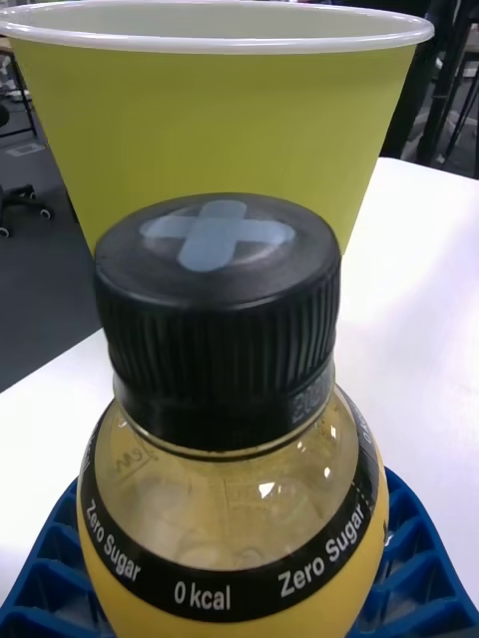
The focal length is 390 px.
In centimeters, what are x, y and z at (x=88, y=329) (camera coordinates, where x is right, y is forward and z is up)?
(-52.5, 136.6, -3.0)

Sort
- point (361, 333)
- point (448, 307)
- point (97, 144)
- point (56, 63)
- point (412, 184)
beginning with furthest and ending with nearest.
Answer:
point (412, 184), point (448, 307), point (361, 333), point (97, 144), point (56, 63)

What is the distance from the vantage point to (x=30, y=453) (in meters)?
0.261

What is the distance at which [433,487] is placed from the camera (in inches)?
9.87

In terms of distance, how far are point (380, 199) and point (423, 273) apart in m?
0.185

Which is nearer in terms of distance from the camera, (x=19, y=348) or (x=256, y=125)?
(x=256, y=125)

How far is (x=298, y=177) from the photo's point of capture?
167 mm

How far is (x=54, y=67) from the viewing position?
0.139 m

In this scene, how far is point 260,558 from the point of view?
0.070 meters

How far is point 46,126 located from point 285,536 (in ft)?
0.648

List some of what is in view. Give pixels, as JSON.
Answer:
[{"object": "black cap", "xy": [221, 289]}]

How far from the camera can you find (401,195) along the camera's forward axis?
0.579m

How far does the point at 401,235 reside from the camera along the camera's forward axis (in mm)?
490

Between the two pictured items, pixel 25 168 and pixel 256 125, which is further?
pixel 25 168

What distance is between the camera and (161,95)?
134mm

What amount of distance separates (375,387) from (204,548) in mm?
267

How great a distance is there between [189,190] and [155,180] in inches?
0.57

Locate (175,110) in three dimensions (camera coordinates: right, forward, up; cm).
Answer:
(-2.2, 13.8, 7.5)
